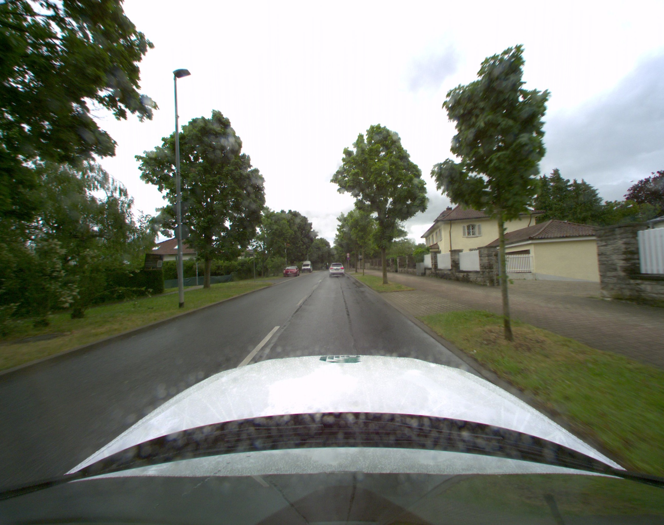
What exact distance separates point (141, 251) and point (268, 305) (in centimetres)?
1206

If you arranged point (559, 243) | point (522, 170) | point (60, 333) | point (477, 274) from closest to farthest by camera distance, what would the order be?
1. point (522, 170)
2. point (60, 333)
3. point (477, 274)
4. point (559, 243)

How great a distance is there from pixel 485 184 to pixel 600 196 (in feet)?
189

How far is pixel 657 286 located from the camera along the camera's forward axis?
5732 millimetres

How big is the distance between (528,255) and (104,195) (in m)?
29.3

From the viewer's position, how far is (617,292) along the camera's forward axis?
651 cm

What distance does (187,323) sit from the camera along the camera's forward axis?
6.42m

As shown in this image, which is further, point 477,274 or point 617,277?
point 477,274

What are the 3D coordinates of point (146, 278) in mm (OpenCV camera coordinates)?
(-13450, 1182, 17574)

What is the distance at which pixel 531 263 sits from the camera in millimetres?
20214

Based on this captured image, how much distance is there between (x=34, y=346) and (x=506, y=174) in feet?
29.7

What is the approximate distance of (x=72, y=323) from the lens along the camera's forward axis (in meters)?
6.50

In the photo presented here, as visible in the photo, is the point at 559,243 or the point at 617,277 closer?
the point at 617,277

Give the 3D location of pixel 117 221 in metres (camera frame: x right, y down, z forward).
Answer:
(-12.44, -2.23, 14.10)

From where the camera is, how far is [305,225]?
54733mm

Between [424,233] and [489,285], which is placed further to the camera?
[424,233]

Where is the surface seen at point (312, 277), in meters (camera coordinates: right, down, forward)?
(-2.55, 1.74, 26.57)

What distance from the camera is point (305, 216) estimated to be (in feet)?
186

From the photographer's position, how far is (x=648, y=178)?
46.3 m

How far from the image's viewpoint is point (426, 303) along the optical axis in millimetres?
8168

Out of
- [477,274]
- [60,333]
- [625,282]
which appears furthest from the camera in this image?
[477,274]

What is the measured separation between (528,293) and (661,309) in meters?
3.27

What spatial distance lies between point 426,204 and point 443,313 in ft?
27.2
